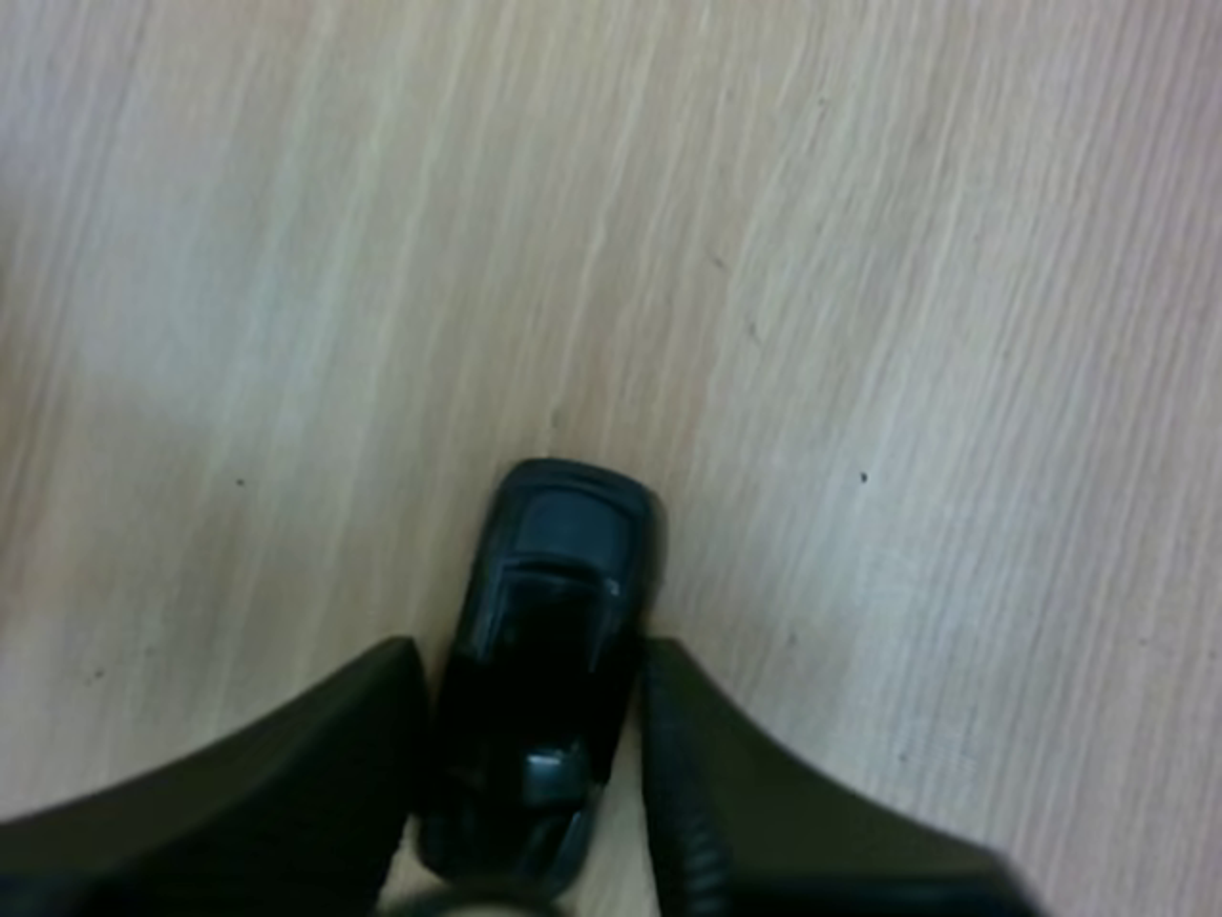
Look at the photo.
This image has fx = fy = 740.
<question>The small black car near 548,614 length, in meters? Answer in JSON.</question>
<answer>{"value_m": 0.060}</answer>
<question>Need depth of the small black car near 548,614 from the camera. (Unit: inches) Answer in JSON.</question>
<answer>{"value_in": 4.3}</answer>
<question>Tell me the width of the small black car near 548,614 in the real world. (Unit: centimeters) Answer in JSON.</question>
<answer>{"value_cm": 2.7}</answer>
